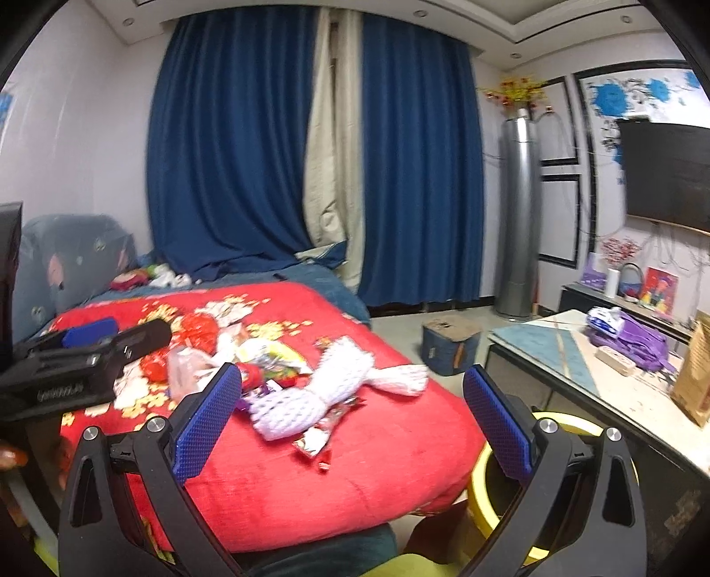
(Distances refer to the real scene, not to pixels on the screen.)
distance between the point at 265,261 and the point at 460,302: 1.68 meters
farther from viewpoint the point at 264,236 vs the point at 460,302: the point at 460,302
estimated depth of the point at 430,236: 2.07 meters
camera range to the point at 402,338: 1.81 meters
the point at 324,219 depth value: 1.75 meters
